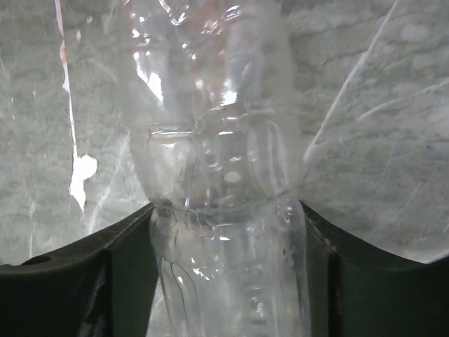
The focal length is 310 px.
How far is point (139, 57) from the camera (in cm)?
13.5
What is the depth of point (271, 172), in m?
0.141
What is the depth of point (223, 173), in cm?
14.1
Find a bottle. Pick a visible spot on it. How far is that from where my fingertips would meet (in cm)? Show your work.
Where the fingertips would meet: at (228, 205), depth ≈ 14.9 cm
Bottle: at (207, 90), depth ≈ 13.3 cm
Forward = object depth - fingertip depth = 13.3 - 14.9 = -1.6 cm
Right of the fingertips ≈ -0.9 cm
Down from the fingertips ≈ -5.2 cm
Straight-line distance = √(forward² + right² + down²) = √((-1.6)² + (-0.9)² + (-5.2)²) = 5.5 cm
